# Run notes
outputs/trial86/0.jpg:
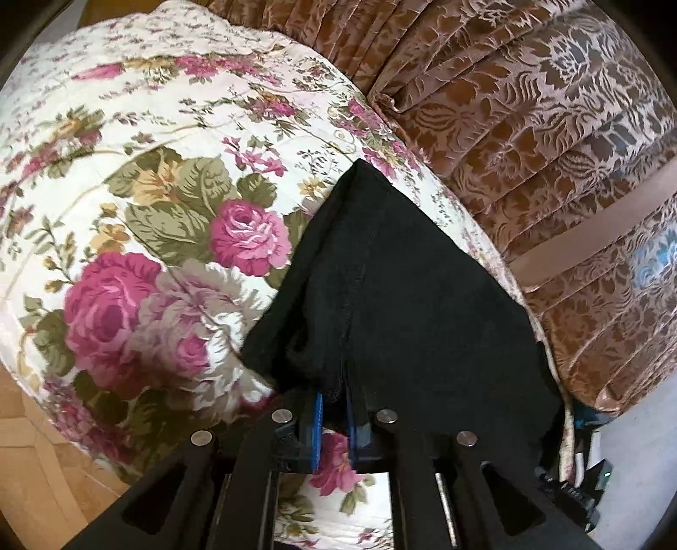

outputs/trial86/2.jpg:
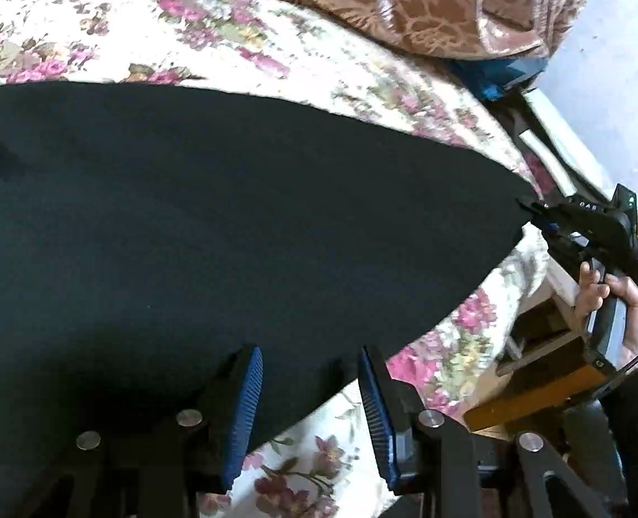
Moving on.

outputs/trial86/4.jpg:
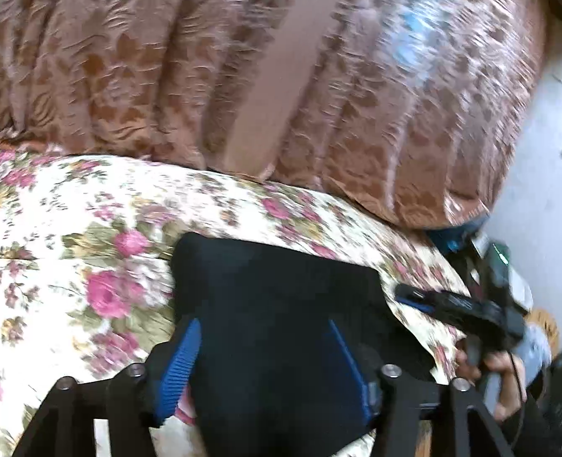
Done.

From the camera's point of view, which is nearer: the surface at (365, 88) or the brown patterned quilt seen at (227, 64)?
the brown patterned quilt seen at (227, 64)
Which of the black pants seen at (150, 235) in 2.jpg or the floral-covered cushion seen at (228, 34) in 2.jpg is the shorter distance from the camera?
the black pants
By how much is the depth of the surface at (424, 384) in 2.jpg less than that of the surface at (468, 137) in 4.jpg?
40.3 centimetres
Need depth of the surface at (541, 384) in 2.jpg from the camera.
80.3 centimetres
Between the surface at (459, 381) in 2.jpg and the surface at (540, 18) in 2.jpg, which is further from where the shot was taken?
the surface at (540, 18) in 2.jpg
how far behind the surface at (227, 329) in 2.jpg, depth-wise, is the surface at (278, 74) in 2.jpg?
19.3 centimetres
